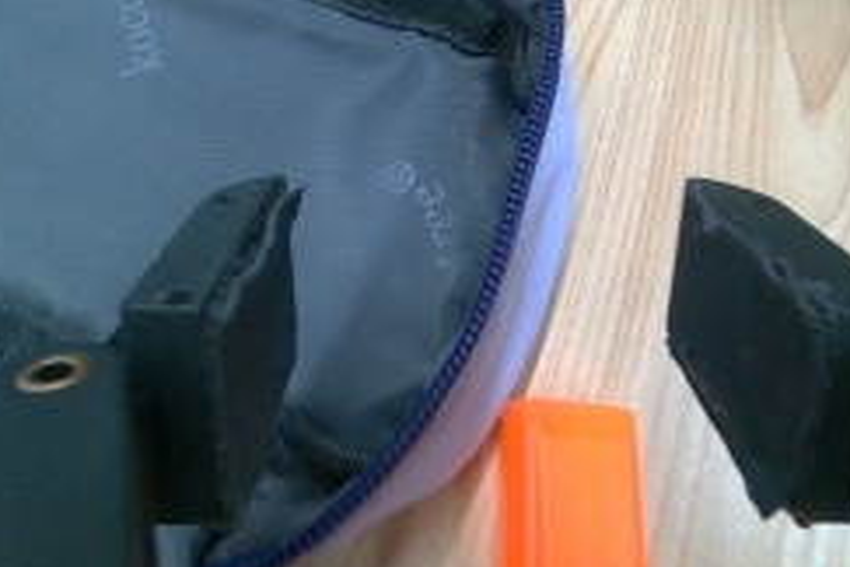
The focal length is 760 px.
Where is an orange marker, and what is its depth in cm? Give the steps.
Position in the image: (571, 530)
Edge pixels: (494, 532), (645, 532)
Size in pixels = 645 − 494 = 151 px
Physical size ≈ 2.5 cm
Depth = focal length × physical size ÷ size in pixels = 760 × 2.5 ÷ 151 = 12.6 cm
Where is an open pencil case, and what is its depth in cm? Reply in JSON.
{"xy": [131, 57], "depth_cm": 15.5}
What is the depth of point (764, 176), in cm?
18.0
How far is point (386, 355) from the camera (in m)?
0.135
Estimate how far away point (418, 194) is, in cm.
14.9
